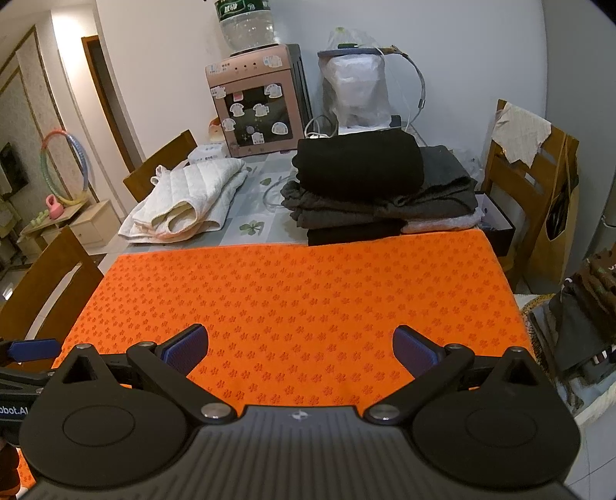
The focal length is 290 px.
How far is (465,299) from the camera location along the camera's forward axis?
35.7cm

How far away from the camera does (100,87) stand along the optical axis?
1973mm

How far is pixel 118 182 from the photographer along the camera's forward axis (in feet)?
8.037

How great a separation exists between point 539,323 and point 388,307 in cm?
57.0

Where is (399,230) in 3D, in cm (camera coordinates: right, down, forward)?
(16.8, -5.2, 47.6)

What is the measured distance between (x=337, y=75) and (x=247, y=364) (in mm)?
669

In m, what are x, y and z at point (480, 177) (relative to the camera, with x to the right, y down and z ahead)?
(0.691, -0.318, 0.923)

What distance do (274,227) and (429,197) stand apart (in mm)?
306

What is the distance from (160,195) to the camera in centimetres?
61.5

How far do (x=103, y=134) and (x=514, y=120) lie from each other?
3.170m

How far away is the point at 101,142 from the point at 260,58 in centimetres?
241.0

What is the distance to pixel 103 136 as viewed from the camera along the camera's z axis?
84.58 inches

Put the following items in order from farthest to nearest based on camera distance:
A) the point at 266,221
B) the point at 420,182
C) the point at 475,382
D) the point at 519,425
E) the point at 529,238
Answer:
the point at 529,238 > the point at 266,221 > the point at 420,182 > the point at 475,382 > the point at 519,425

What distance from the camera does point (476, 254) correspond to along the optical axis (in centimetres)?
41.2

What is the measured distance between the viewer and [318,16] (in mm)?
728

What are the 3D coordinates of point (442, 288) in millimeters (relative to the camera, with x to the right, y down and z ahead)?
(204, 41, 381)

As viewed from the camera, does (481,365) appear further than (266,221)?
No

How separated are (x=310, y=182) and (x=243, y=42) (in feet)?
2.256

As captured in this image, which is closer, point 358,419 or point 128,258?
point 358,419

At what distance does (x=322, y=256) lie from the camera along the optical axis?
0.478m

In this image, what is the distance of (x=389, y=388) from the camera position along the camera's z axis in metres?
0.295

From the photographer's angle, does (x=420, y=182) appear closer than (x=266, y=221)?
Yes

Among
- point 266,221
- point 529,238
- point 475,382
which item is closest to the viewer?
point 475,382
